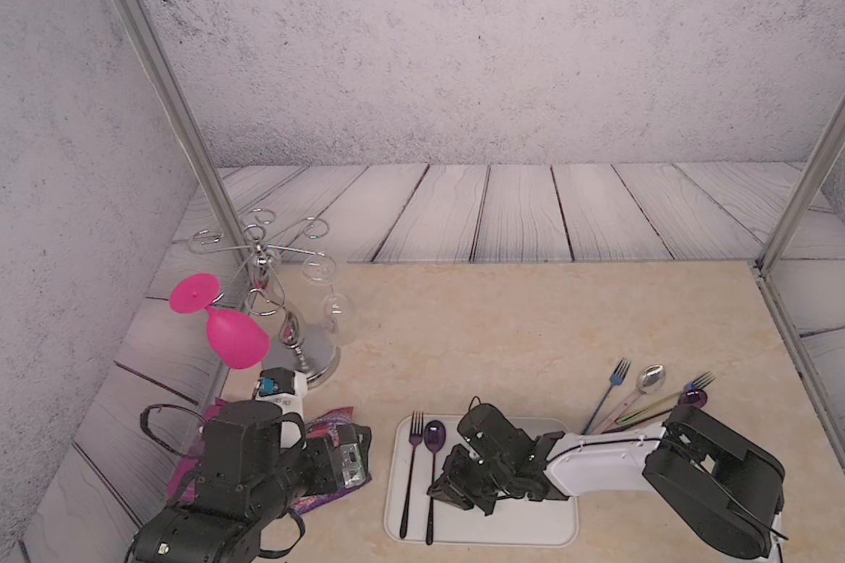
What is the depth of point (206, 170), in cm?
105.1
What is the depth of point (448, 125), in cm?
102.3
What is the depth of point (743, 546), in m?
0.498
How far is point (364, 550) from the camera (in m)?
0.844
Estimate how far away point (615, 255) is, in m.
1.265
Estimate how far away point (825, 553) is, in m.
0.835
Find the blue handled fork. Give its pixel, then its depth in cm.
(617, 375), 104.7 cm
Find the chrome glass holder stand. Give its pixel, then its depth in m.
(297, 307), 0.995 m
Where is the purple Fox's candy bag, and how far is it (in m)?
(323, 424), 0.955 m
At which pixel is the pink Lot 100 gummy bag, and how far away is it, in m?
(183, 478), 0.486 m
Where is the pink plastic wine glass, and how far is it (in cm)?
(237, 338), 87.8 cm
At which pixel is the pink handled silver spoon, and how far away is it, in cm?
(651, 379), 101.7 cm
